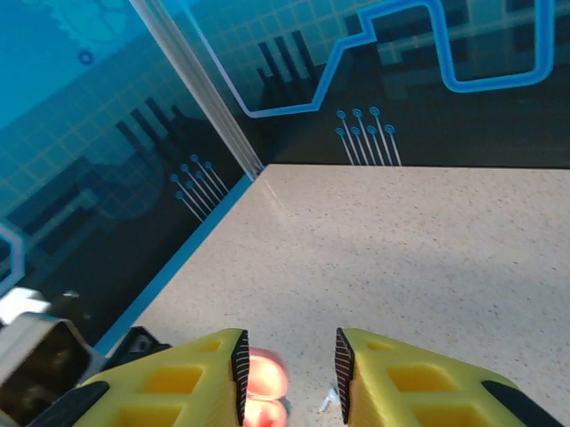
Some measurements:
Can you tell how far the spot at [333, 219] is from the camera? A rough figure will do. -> 66 cm
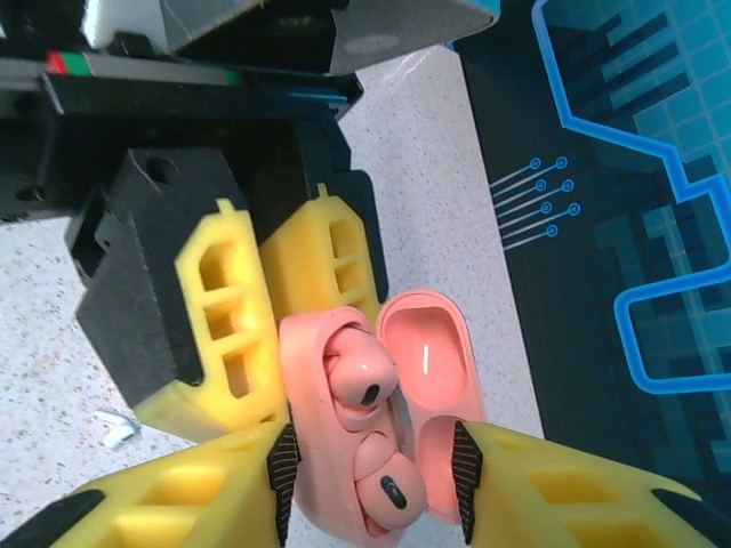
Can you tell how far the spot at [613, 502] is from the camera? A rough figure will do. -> 6 cm
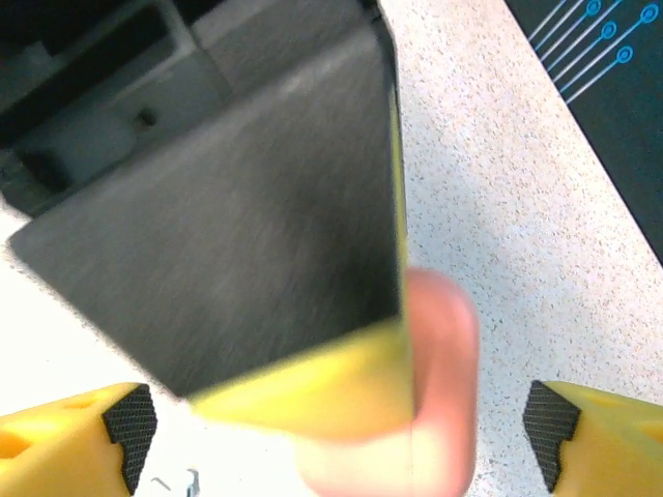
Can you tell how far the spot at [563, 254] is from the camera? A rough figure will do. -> 46 cm
